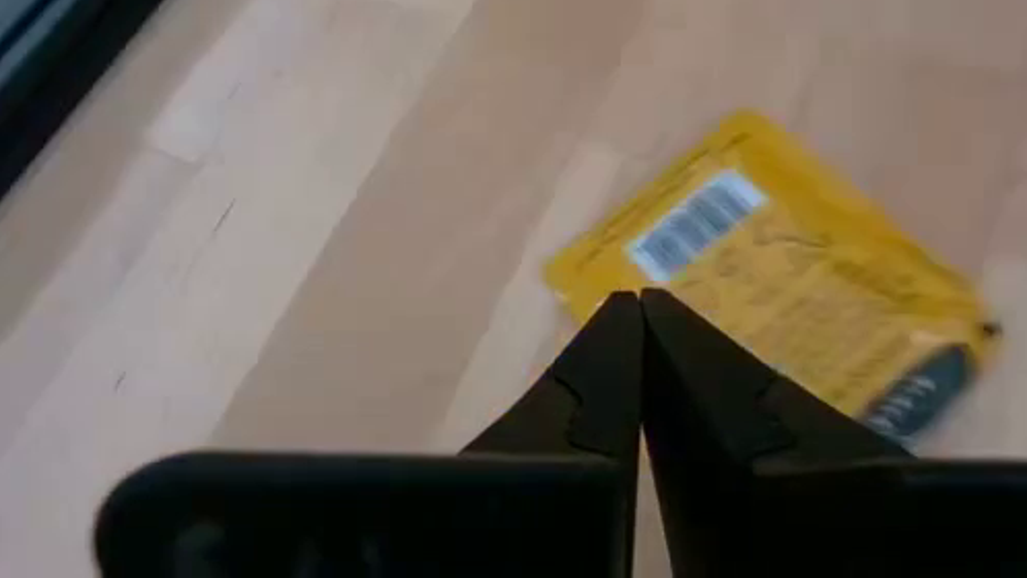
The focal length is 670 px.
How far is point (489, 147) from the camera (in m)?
0.173
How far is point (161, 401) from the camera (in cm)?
15.5
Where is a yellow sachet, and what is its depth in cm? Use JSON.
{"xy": [749, 234], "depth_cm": 14.9}
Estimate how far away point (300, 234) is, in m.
0.170
